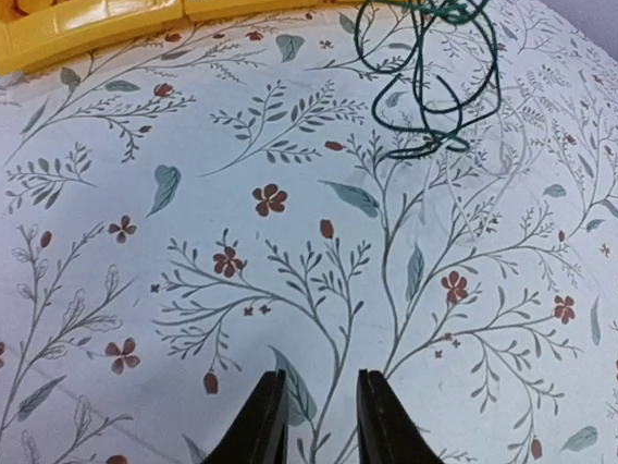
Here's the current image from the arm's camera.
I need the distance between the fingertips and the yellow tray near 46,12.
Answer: 22.8 centimeters
